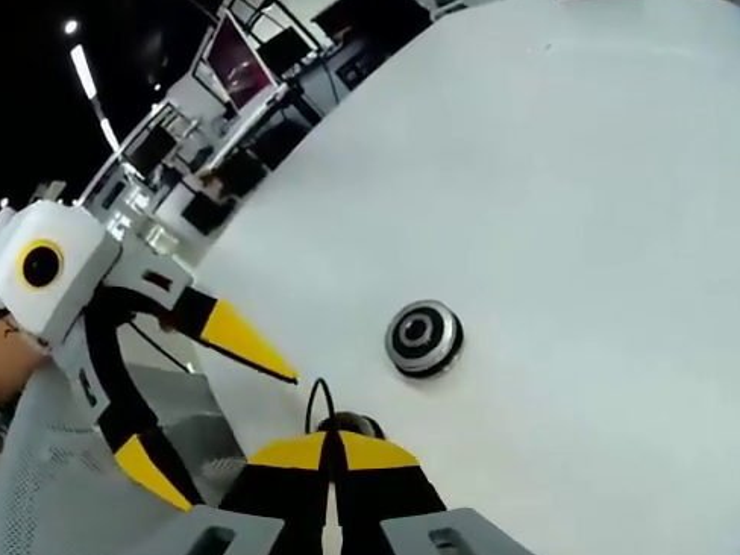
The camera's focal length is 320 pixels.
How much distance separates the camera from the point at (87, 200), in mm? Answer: 3848 millimetres
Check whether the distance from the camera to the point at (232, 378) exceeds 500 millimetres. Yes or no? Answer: no
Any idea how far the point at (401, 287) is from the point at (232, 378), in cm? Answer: 18.0 centimetres
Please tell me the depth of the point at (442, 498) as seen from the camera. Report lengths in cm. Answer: 12.4 centimetres
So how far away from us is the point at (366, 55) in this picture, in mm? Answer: 1769 millimetres
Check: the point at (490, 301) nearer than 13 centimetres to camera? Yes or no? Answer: no
